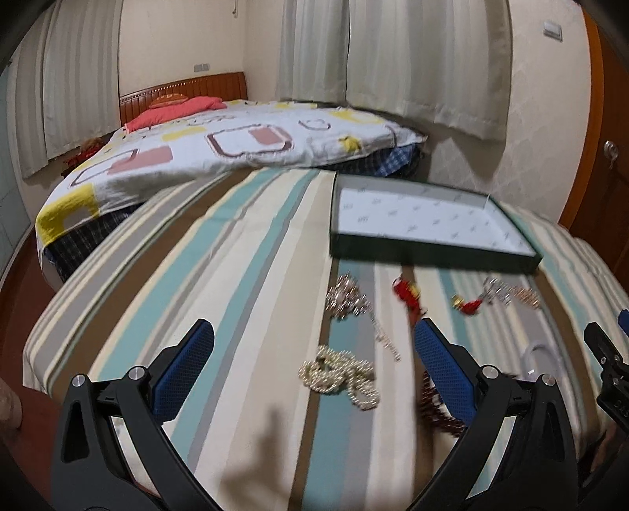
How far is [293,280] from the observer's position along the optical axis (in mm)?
258

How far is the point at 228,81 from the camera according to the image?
6.584 ft

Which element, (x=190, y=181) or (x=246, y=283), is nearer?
(x=246, y=283)

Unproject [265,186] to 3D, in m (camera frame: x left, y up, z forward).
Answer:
(0.095, 0.129, 0.449)

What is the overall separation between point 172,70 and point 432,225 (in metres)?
2.749

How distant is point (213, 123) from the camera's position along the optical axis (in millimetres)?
886

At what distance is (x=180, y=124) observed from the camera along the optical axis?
3.564 ft

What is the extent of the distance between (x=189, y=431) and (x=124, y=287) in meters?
0.202

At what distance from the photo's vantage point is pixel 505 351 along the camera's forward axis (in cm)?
17.6

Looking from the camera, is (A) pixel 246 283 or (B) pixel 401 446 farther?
(A) pixel 246 283

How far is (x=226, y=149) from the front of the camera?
2.001 ft

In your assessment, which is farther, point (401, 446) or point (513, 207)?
point (513, 207)

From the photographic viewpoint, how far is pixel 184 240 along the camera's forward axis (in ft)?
1.019

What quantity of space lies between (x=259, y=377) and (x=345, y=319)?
0.308 feet

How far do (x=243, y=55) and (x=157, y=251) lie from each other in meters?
2.852

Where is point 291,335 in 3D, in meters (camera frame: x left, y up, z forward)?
(0.021, -0.072, 0.203)

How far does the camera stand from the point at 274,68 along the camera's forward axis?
1.731 m
